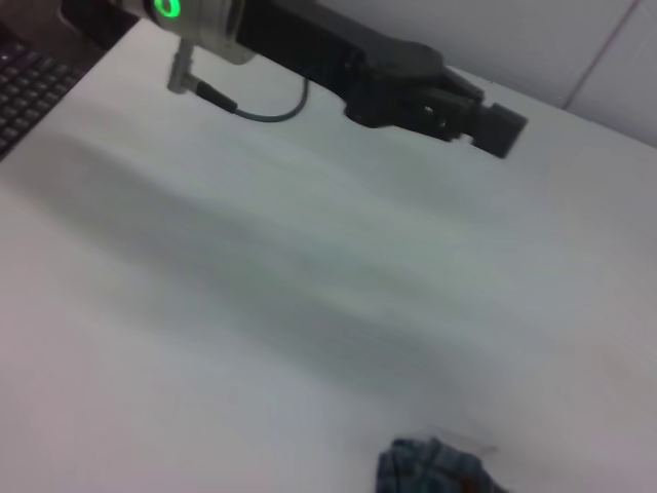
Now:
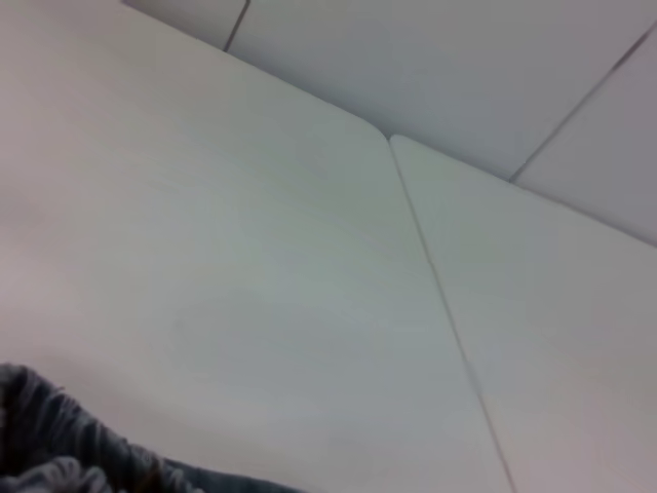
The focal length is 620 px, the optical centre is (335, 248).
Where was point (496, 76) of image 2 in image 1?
out of view
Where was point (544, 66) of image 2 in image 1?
out of view
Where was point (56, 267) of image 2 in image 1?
[452, 322]
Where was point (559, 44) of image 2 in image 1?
out of view
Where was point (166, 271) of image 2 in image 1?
[538, 328]
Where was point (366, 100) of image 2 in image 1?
out of view
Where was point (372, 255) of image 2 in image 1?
out of view
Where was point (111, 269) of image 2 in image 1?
[493, 325]
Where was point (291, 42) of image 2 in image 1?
[629, 86]
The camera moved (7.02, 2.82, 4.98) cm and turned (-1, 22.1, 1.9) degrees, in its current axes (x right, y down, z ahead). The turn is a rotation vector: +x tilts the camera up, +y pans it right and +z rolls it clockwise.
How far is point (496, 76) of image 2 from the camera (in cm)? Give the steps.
Match in image 1: out of view, so can't triangulate
Depth by eye ~ 63.6 cm
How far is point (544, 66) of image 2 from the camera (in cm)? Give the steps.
Match in image 1: out of view, so can't triangulate
Depth by eye ~ 63.3 cm
